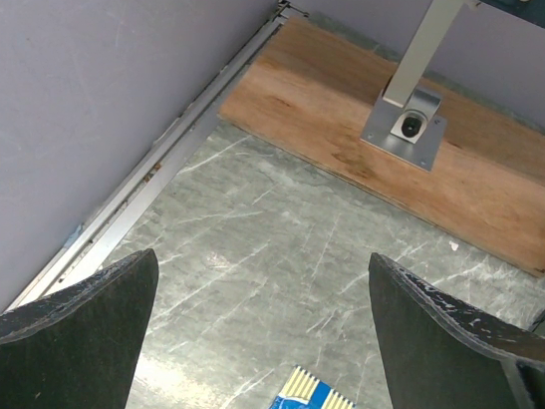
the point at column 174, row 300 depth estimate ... 428mm
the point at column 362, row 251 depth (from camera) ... 486mm
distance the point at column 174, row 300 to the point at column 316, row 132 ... 268mm
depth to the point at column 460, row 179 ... 546mm
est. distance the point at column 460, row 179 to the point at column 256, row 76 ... 297mm
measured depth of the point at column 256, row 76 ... 574mm
